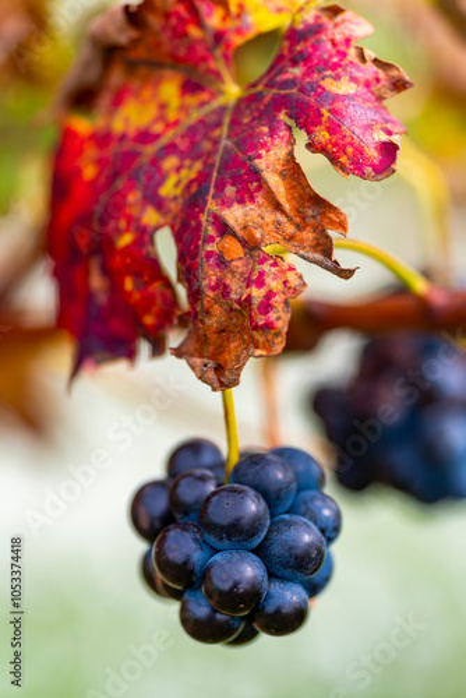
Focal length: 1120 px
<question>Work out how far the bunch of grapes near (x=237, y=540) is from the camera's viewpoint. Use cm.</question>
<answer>23.3 centimetres</answer>
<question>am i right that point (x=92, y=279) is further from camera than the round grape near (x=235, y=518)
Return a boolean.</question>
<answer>true</answer>
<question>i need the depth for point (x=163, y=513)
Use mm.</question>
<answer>254 millimetres</answer>
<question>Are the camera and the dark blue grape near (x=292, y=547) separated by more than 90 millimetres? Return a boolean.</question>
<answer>true</answer>
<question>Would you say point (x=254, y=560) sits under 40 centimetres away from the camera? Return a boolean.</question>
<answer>true</answer>
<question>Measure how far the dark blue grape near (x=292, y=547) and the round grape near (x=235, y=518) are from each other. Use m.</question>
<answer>0.014 metres</answer>
